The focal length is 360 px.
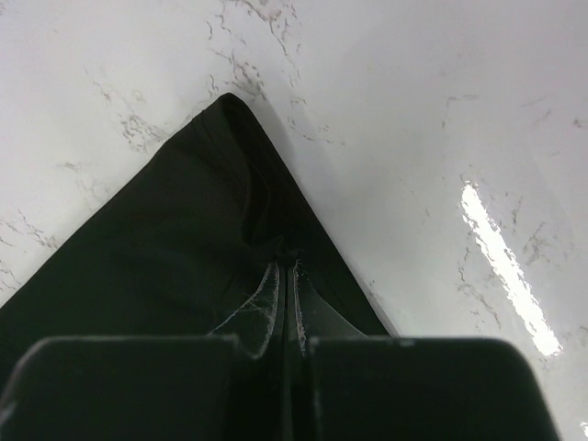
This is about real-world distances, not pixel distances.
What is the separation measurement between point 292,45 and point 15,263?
23.4 cm

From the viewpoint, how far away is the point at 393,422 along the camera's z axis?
0.03 meters

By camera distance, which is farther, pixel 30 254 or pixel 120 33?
pixel 30 254

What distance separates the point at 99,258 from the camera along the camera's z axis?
21.5 cm

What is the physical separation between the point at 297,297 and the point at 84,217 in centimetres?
16.5

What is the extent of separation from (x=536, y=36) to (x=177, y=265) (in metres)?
0.18

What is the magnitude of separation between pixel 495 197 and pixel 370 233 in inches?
1.95

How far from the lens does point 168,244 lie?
0.636ft

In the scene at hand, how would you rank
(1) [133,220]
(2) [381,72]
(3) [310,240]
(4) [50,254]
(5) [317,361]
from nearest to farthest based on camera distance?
(5) [317,361] < (2) [381,72] < (3) [310,240] < (1) [133,220] < (4) [50,254]

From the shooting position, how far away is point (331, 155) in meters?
0.15

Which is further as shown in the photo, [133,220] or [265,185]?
[133,220]

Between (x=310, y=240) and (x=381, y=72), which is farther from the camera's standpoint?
(x=310, y=240)

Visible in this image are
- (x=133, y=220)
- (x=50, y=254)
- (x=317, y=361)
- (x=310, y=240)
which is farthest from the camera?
(x=50, y=254)

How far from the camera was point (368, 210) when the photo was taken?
0.15 meters

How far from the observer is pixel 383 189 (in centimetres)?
14.8

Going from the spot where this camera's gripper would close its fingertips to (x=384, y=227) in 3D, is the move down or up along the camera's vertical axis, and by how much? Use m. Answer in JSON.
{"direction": "up", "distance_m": 0.018}

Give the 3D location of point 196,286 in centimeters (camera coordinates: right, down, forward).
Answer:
(-5.2, 3.5, 19.4)

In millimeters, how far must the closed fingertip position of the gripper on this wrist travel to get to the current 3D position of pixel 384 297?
45

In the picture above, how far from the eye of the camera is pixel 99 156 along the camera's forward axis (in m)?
0.20

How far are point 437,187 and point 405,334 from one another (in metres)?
0.07

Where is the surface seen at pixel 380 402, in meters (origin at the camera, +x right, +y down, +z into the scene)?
(0.008, 0.015, 0.030)

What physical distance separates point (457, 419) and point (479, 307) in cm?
13.4

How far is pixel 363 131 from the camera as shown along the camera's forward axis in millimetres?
146

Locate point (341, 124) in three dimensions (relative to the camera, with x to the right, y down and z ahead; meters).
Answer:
(0.020, -0.040, 0.148)

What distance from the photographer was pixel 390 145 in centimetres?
14.3

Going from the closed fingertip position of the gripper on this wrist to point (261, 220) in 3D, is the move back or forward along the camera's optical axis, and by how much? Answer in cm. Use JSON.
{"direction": "forward", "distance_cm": 2.1}

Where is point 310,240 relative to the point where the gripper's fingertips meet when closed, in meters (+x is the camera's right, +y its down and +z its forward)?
(0.010, -0.012, 0.013)
